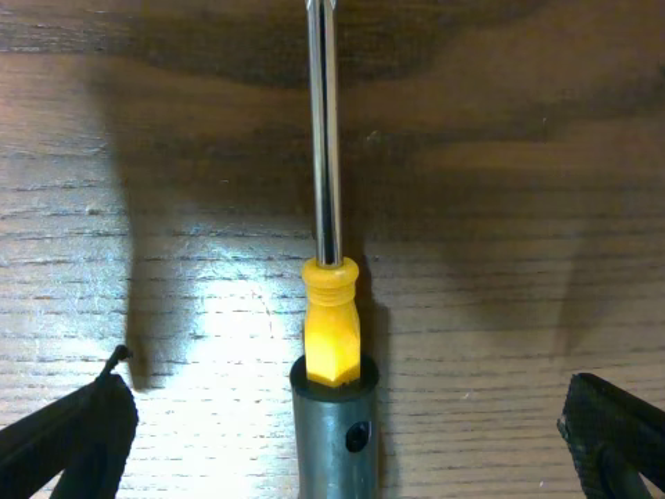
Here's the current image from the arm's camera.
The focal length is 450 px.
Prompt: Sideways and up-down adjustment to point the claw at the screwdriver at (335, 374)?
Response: Left 0.002 meters, then up 0.013 meters.

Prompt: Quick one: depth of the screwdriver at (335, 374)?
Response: About 0.086 meters.

